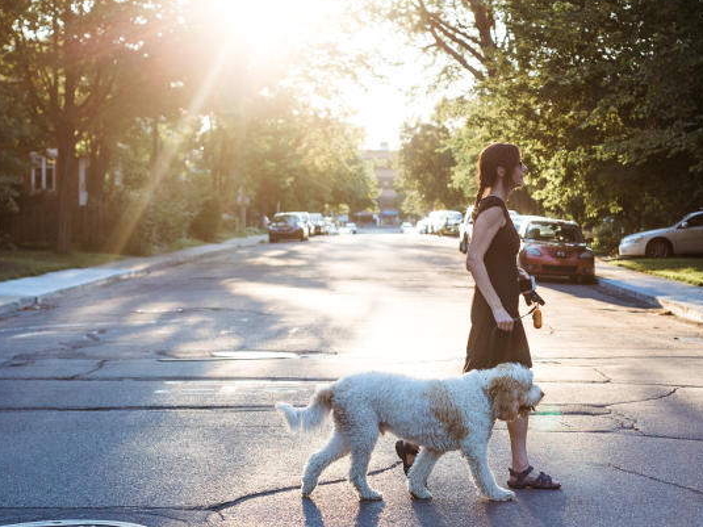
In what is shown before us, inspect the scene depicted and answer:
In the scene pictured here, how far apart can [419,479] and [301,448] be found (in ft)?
5.32

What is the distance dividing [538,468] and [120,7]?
85.4ft

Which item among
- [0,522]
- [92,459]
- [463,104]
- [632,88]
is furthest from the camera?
[463,104]

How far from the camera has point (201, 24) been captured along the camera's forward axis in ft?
103

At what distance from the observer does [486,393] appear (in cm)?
634

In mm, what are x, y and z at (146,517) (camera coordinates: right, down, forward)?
(-1080, 1340, 6183)

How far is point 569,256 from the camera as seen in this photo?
28.2 metres

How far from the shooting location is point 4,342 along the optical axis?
49.7 feet

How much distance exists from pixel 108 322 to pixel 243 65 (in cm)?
1631

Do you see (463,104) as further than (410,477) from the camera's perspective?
Yes

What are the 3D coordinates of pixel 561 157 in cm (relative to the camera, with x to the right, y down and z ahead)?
(574, -291, 3142)

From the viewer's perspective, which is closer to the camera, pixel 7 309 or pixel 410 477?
pixel 410 477

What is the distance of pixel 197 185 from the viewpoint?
2253 inches

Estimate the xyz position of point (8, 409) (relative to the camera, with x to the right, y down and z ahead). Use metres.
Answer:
(-2.82, 1.21, 9.77)

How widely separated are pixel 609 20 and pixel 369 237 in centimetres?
5601

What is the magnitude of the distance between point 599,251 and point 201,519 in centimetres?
3719

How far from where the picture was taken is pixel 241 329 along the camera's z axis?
16.6 metres

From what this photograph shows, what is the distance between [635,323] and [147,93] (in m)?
19.5

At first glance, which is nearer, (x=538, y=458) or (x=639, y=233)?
(x=538, y=458)

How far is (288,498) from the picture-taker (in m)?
6.60

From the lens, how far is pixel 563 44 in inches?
1055

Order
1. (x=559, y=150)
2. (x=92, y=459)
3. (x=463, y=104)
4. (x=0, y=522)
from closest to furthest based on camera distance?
(x=0, y=522), (x=92, y=459), (x=559, y=150), (x=463, y=104)

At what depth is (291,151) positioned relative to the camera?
2975 inches
